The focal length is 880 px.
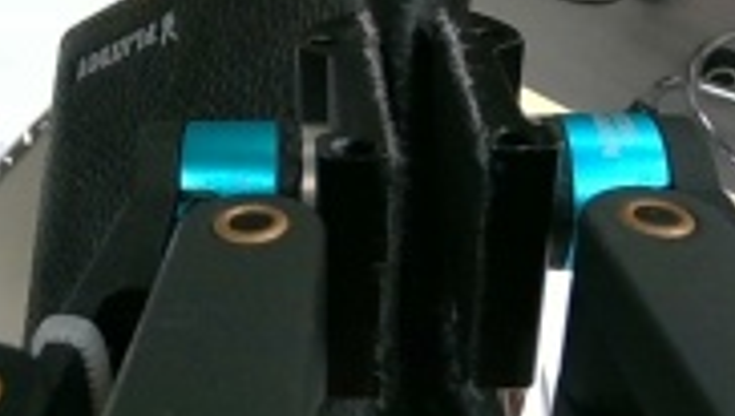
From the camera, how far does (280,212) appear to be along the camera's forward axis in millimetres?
78

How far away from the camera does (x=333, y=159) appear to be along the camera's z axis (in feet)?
0.285

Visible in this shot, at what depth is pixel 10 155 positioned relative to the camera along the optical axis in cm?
20.2

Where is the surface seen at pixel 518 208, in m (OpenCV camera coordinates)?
(0.015, 0.000, 0.089)

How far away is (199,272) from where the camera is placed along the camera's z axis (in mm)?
70

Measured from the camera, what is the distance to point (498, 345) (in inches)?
3.76

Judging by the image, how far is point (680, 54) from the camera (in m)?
1.406

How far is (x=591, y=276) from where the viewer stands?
0.251 ft

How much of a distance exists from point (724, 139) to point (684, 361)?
1.290 meters

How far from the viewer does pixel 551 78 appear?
1342 mm

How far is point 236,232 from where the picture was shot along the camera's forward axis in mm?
76

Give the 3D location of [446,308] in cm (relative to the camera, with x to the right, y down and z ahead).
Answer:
(0.9, 1.1, 10.0)

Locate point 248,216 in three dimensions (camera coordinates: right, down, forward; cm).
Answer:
(-1.1, 0.1, 7.8)
